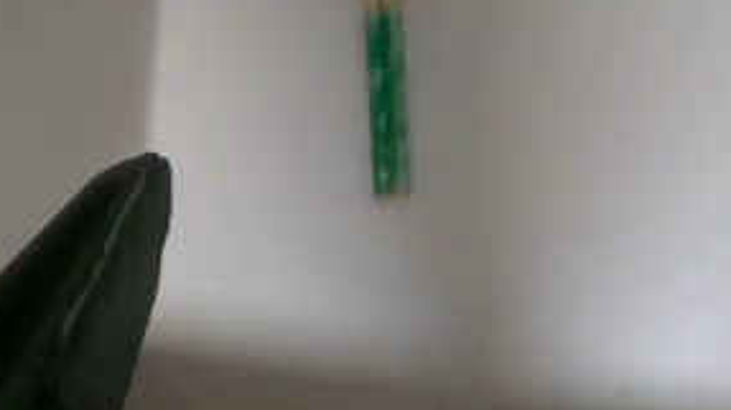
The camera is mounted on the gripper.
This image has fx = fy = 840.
Query: Depth-wise, how much farther is the spot at <541, 156> than the spot at <16, 171>, in m? Leave out the unit.
Result: 0.100
Query: Using depth, how far is the spot at <16, 171> from the spot at <541, 156>, in m? Leave out the unit.
Result: 0.192
Query: Can you estimate how far the spot at <403, 217> is from the spot at <312, 128>, in m? Leave out the unit.
Result: 0.051
Query: From where this photo was taken, how far away is the spot at <215, 57>, in m? Leave out the unit.
Result: 0.332
Query: depth from camera for the spot at <660, 367>
Measure in m. Leave out the unit.
Result: 0.341
Query: Depth reading at the spot at <403, 217>, in m? Leave out the unit.
Result: 0.339
Query: depth of the spot at <528, 238>
Measure in m. Leave out the unit.
Result: 0.337
